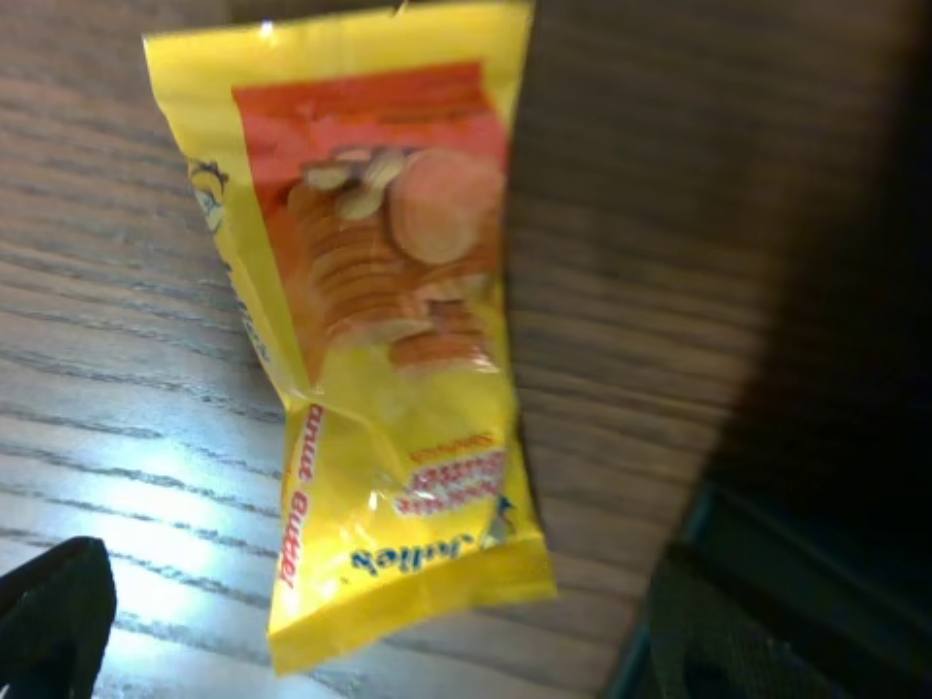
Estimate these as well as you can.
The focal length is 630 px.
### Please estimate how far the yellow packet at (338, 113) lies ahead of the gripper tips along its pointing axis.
42mm along the approach axis.

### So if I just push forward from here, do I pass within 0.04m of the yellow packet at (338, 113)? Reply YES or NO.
NO

